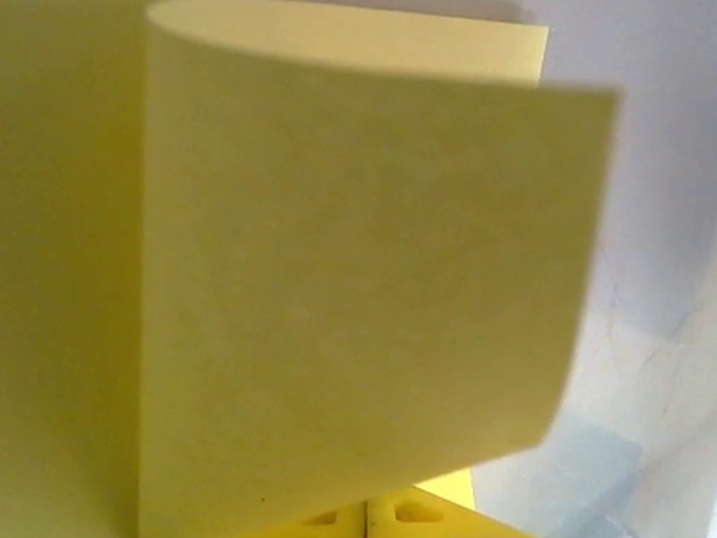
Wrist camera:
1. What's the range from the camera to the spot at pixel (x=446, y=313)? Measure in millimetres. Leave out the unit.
89
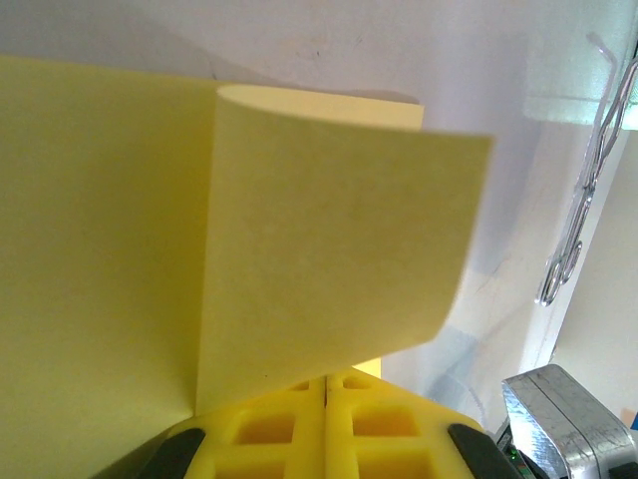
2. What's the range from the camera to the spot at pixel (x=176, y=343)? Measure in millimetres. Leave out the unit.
60
